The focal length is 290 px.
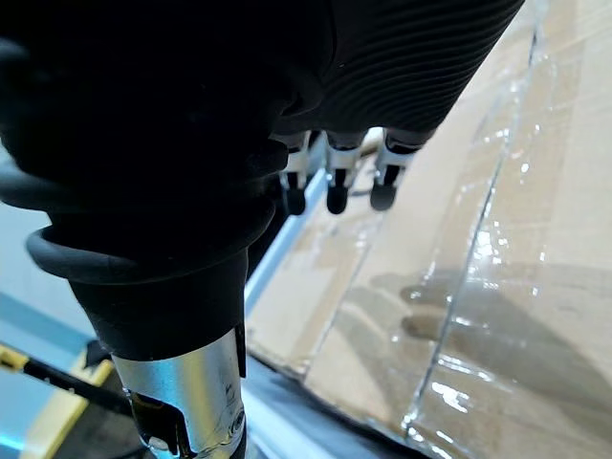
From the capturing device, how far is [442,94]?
7.5 centimetres

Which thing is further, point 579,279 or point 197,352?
point 579,279

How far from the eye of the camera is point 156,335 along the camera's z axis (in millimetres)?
69

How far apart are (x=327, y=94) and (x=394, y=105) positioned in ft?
0.062

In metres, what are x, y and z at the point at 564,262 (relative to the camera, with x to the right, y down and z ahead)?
(0.115, 0.009, 0.124)

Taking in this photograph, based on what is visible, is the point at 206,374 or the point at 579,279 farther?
the point at 579,279

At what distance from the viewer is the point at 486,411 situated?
11.7 centimetres

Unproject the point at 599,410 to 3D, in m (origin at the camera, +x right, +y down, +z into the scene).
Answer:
(0.103, 0.058, 0.094)

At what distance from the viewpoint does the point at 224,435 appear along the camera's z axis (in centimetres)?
9.3

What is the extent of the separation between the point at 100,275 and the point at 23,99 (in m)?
0.030

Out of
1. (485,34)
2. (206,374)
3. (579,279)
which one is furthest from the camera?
(579,279)

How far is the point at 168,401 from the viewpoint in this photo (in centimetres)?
7.9

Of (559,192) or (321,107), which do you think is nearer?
(321,107)

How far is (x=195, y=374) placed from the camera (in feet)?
0.270

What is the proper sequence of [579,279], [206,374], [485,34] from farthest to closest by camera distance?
[579,279]
[206,374]
[485,34]

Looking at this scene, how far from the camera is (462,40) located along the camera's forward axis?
0.060 metres

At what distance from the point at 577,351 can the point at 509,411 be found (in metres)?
0.034

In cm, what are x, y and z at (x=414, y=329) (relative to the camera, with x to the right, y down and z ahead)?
(6.3, 4.8, 15.6)

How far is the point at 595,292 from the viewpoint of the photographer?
0.111 m

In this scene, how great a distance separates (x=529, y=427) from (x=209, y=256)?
0.133m

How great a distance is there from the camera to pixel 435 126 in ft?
0.289

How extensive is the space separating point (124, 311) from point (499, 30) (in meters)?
0.101

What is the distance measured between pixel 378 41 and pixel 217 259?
0.187 ft
